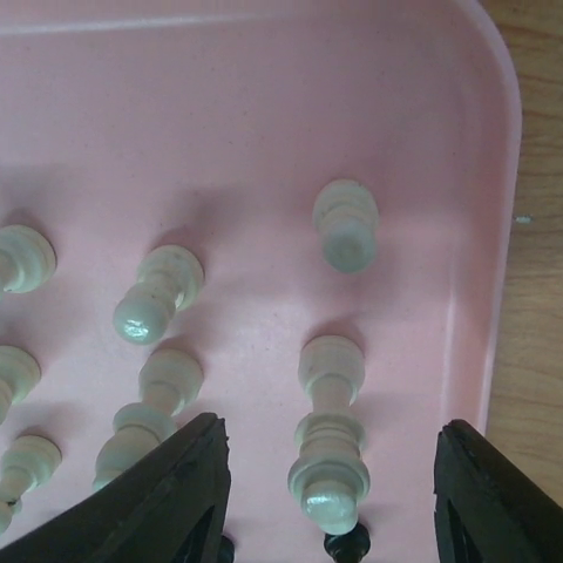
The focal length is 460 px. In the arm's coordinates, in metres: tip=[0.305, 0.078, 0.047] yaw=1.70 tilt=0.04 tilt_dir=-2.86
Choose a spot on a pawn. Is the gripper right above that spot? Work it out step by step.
Pawn: pixel (17, 260)
Spot straight below the gripper: (336, 443)
Gap right in the image ≈ -0.076 m
Gap up in the image ≈ 0.031 m
Image right, in the arm's axes = (cos(yaw), sin(yaw)) = (cos(1.70), sin(1.70)) = (-0.129, 0.992)
Image up, in the arm's axes = (-sin(yaw), cos(yaw)) = (-0.992, -0.129)
Move = gap right × image right + gap up × image up = -0.076 × (-0.129, 0.992) + 0.031 × (-0.992, -0.129) = (-0.021, -0.079) m
Goal = tip + move = (0.305, 0.078) + (-0.021, -0.079) = (0.284, -0.001) m
Distance to move = √((-0.021)² + (-0.079)²) = 0.082 m
Lined up (within 0.02 m)? 0.082 ≥ 0.02, so no
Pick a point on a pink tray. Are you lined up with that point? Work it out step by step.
Pink tray: pixel (126, 126)
Spot straight below the gripper: (336, 443)
Gap right in the image ≈ -0.049 m
Gap up in the image ≈ 0.060 m
Image right, in the arm's axes = (cos(yaw), sin(yaw)) = (cos(1.70), sin(1.70)) = (-0.129, 0.992)
Image up, in the arm's axes = (-sin(yaw), cos(yaw)) = (-0.992, -0.129)
Move = gap right × image right + gap up × image up = -0.049 × (-0.129, 0.992) + 0.060 × (-0.992, -0.129) = (-0.053, -0.056) m
Goal = tip + move = (0.305, 0.078) + (-0.053, -0.056) = (0.252, 0.022) m
Distance to move = √((-0.053)² + (-0.056)²) = 0.077 m
Lined up (within 0.02 m)? 0.077 ≥ 0.02, so no
